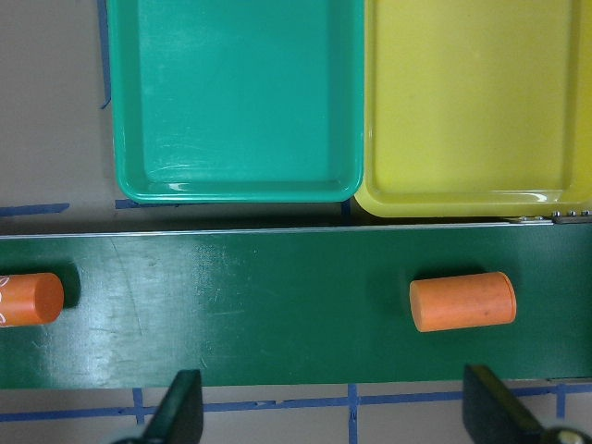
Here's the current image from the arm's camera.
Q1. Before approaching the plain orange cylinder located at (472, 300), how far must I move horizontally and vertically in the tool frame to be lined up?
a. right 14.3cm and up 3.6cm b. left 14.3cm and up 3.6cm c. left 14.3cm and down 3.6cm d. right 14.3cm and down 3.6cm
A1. d

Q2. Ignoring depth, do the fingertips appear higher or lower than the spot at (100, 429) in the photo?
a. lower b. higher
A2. b

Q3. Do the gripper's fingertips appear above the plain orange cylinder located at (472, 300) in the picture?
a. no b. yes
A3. a

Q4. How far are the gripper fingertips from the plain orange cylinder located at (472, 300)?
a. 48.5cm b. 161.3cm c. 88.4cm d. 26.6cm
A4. d

